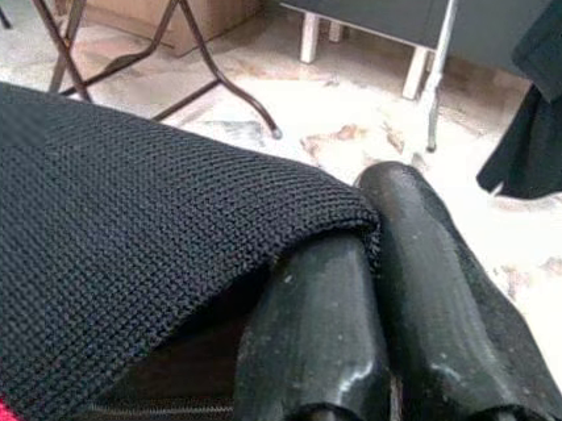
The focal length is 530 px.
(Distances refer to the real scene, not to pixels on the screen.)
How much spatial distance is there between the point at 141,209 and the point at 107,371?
0.021m

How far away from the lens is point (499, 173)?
108.3cm

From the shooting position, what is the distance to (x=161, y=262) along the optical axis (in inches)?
2.62

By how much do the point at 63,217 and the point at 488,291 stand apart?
0.055m

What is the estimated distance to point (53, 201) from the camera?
0.236 ft

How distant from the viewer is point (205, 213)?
7.1cm

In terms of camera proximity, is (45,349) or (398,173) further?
(398,173)

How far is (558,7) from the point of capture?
89.2 cm

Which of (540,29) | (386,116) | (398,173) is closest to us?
(398,173)

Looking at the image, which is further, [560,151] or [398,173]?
[560,151]

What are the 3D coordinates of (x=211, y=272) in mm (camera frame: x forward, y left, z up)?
(66, 9, -8)

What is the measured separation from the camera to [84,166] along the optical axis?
0.252 feet

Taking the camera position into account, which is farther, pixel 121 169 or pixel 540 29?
pixel 540 29

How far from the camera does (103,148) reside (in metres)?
0.080

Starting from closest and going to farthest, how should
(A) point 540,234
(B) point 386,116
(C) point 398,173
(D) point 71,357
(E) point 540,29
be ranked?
1. (D) point 71,357
2. (C) point 398,173
3. (E) point 540,29
4. (A) point 540,234
5. (B) point 386,116

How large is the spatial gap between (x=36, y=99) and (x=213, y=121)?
1.343 metres

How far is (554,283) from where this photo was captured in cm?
107.3

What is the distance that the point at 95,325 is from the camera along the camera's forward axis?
0.206ft

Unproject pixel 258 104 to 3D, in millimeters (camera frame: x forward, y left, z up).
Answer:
(1349, 55, 263)

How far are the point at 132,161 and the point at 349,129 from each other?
4.580 feet

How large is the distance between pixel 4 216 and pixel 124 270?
19mm

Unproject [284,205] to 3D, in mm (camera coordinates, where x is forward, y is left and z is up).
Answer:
(70, -1, 1)
